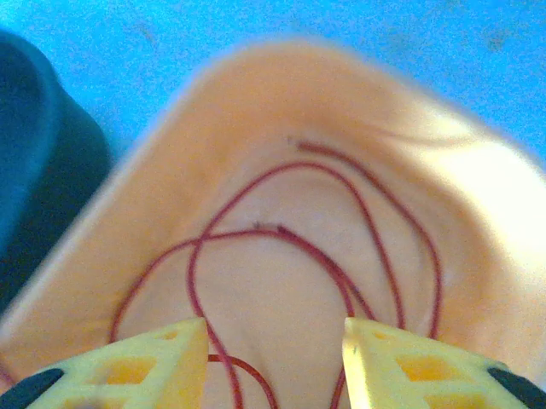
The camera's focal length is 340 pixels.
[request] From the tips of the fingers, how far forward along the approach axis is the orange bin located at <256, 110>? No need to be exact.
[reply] 11 centimetres.
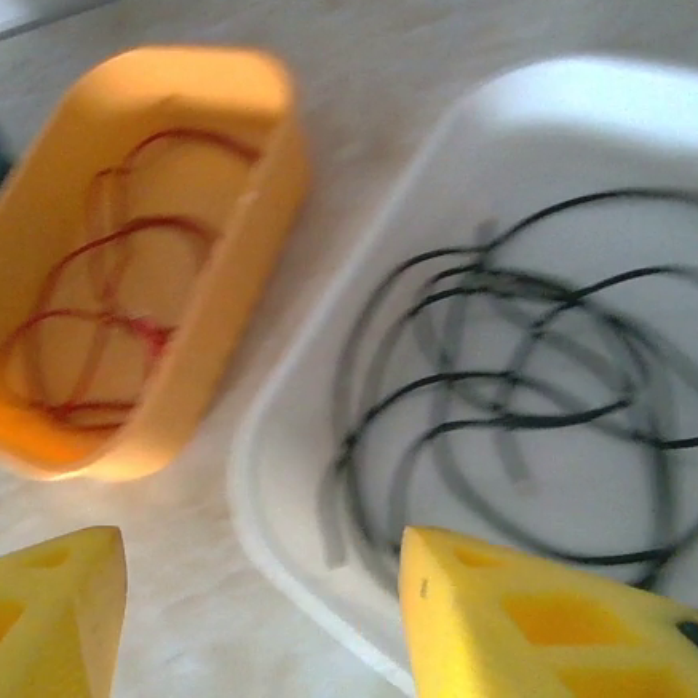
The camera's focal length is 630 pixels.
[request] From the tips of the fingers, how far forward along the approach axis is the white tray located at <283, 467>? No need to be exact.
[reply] 14 centimetres.
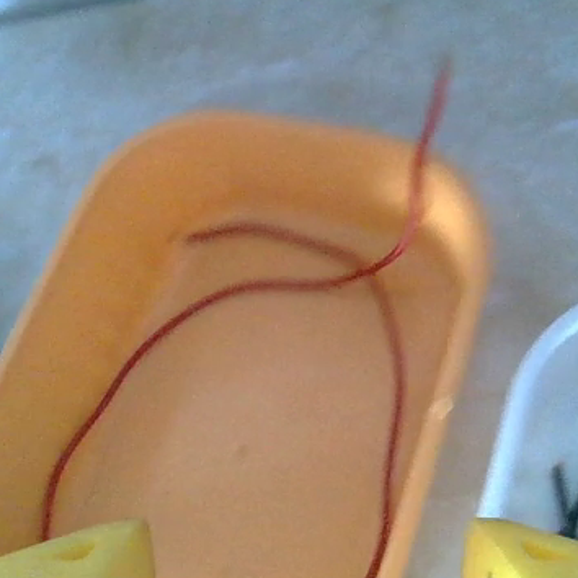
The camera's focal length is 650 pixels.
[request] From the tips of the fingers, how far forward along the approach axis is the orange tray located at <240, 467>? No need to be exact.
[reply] 15 centimetres.
